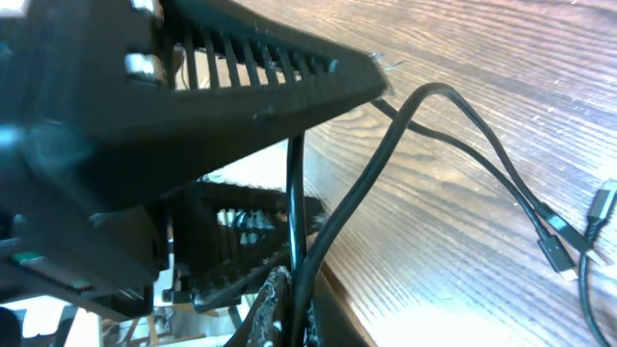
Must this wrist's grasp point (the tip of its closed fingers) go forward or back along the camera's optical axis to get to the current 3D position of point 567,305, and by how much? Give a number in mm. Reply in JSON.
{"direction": "forward", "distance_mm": 125}

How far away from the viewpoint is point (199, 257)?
14.6 cm

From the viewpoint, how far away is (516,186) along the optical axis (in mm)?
256

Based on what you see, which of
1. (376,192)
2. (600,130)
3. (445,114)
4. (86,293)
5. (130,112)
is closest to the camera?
(130,112)

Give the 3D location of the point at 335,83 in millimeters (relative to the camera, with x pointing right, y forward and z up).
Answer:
(7, 74, 21)

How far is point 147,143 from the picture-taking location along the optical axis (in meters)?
0.048

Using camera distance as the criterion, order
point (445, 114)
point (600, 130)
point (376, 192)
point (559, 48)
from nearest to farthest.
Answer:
point (600, 130) < point (559, 48) < point (445, 114) < point (376, 192)

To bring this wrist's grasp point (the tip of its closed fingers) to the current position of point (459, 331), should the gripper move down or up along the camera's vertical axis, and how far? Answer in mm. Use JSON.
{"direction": "down", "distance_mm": 103}

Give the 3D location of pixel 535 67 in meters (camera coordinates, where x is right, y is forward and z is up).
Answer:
(0.194, 0.261, 0.088)

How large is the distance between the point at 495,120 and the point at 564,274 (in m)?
0.133

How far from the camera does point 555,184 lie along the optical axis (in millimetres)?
237

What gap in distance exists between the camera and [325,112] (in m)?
0.072

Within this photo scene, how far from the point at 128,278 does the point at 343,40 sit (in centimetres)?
43.9

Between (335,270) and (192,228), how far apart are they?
26.6 cm

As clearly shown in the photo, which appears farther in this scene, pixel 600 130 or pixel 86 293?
pixel 600 130

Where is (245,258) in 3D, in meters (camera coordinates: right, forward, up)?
(-0.029, 0.148, -0.041)

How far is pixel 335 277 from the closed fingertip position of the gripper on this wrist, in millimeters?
305

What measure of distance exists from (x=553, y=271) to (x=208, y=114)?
278 mm

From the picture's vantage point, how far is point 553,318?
224 mm

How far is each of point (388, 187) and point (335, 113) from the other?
288mm

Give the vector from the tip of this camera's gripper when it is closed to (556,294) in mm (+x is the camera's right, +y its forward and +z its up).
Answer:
(183, 130, -54)

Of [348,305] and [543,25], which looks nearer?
[543,25]

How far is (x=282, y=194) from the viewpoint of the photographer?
171 millimetres

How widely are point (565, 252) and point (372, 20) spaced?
1.099ft

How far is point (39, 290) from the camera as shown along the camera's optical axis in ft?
0.257

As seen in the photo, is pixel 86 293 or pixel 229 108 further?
pixel 86 293

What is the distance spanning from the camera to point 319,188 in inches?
17.03
